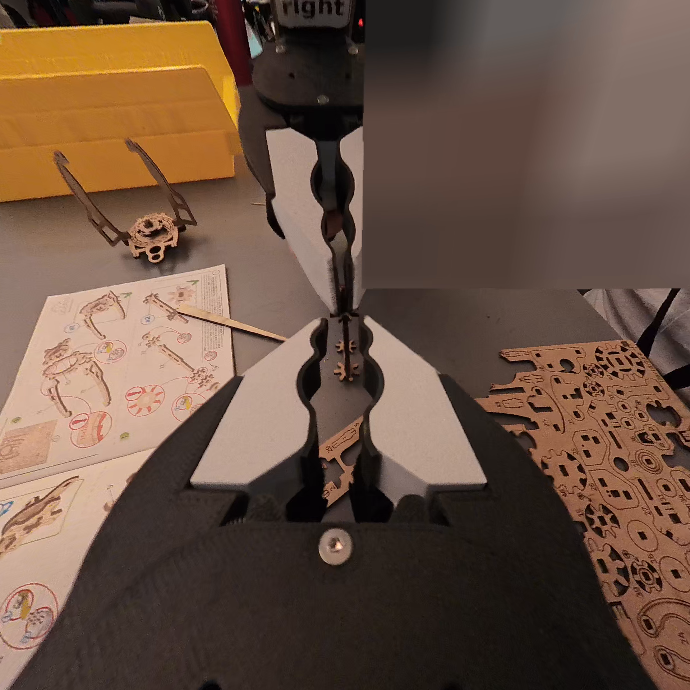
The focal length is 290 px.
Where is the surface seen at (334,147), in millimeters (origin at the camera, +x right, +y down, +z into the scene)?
(-6, -120, 176)

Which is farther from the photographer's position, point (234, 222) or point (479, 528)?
point (234, 222)

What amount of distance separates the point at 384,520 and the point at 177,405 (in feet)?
0.468

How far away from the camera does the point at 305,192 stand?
0.475ft

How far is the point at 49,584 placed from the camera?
0.405 ft

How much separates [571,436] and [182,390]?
0.805ft

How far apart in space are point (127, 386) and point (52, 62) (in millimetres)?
481

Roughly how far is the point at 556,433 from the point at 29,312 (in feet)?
1.283

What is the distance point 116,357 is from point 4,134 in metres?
0.267

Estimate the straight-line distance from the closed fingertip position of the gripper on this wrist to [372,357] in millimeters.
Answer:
54

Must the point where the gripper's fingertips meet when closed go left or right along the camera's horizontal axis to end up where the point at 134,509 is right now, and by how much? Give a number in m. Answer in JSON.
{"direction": "left", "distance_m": 0.043}

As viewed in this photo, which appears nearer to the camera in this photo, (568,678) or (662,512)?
(568,678)

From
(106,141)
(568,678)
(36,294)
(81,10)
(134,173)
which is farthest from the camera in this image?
(81,10)

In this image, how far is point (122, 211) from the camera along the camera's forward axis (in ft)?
1.027

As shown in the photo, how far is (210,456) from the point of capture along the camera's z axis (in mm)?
70

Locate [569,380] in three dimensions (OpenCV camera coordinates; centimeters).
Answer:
(15.1, 2.4, 19.5)

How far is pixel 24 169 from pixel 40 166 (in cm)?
1.5

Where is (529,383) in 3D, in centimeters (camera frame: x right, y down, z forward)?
(12.3, 2.6, 19.4)

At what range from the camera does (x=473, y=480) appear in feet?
0.211

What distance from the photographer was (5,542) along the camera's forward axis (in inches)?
5.17

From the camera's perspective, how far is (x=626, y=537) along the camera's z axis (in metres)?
0.145

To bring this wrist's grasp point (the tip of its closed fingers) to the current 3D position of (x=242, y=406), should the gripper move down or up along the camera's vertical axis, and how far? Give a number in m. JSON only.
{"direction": "down", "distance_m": 0.032}

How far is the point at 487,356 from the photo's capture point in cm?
20.9

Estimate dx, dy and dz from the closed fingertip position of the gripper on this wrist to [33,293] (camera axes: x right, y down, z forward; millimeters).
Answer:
(-260, -29, 89)

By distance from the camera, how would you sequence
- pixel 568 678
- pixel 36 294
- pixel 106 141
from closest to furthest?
pixel 568 678 < pixel 36 294 < pixel 106 141

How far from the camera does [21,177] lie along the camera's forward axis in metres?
0.303

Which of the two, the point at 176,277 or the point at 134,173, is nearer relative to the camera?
the point at 176,277
